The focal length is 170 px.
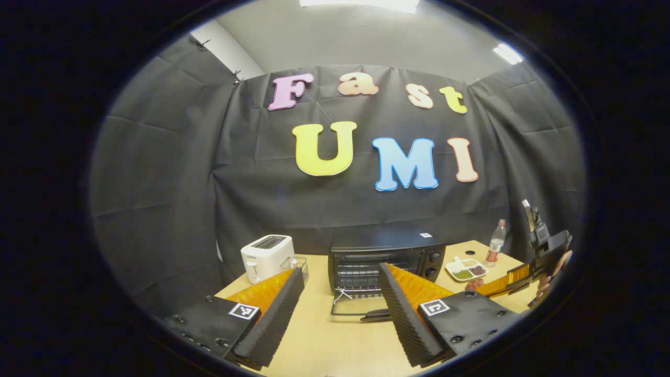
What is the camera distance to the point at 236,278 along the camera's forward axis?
805mm

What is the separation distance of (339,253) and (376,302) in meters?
0.23

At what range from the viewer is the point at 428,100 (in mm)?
847

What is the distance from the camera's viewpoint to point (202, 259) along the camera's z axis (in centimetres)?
61.0

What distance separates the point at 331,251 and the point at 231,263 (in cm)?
80.1

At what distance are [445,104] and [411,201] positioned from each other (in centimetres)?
84.5

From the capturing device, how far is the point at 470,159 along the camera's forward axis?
79.1 centimetres

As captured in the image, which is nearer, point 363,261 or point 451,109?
point 363,261

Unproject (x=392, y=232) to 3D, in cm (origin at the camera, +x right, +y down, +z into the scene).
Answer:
(21.6, 17.2, 58.8)

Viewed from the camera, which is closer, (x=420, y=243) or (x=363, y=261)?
(x=420, y=243)

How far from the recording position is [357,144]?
86.9 centimetres

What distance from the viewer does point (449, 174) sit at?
2.654 ft

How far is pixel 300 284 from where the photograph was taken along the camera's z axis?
13.0 cm

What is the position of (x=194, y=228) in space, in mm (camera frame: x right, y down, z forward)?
(-707, 206, 601)

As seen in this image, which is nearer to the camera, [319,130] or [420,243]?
[420,243]

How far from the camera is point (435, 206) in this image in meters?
0.81

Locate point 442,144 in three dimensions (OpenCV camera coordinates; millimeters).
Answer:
(651, -329, 827)

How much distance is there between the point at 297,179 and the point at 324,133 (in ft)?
1.09

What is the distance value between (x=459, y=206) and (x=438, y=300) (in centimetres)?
98.6

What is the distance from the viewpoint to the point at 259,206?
839 mm

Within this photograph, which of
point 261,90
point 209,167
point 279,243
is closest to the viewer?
point 279,243

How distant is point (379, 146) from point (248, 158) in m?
0.74

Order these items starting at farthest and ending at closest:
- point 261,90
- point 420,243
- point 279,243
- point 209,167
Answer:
point 261,90 → point 209,167 → point 279,243 → point 420,243
